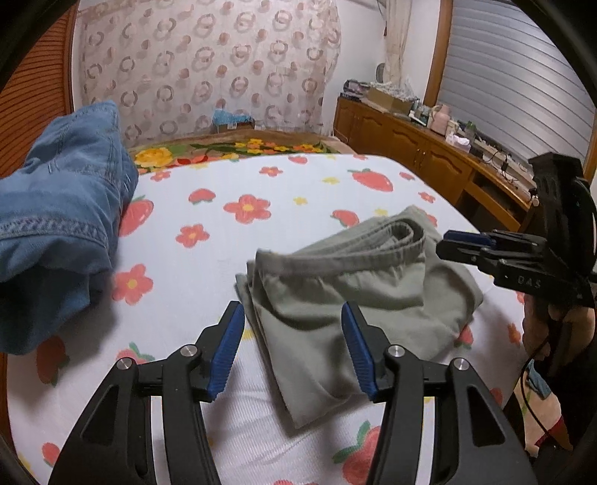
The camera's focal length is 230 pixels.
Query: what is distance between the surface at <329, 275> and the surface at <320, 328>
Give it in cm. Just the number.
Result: 3.6
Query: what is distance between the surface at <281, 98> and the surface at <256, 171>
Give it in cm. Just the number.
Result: 181.1
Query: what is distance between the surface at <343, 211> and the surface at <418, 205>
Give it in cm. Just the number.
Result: 14.4
